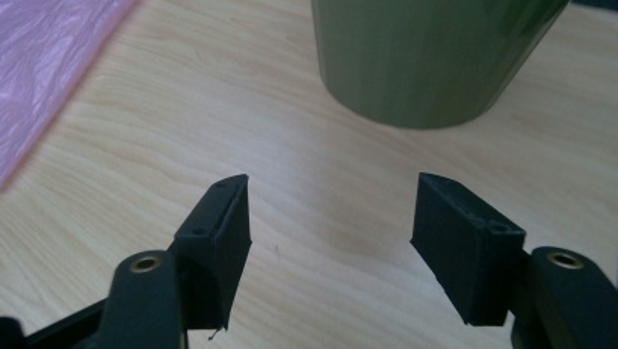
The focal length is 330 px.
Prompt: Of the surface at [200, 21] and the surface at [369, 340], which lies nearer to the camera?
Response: The surface at [369, 340].

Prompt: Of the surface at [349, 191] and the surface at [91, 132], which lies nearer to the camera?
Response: The surface at [349, 191].

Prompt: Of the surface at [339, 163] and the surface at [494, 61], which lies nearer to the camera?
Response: The surface at [494, 61].

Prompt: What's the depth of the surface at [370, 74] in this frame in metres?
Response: 0.22 m.

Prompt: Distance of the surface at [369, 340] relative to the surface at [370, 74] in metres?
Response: 0.16 m.

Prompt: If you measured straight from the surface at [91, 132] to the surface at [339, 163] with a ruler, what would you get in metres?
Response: 0.21 m.

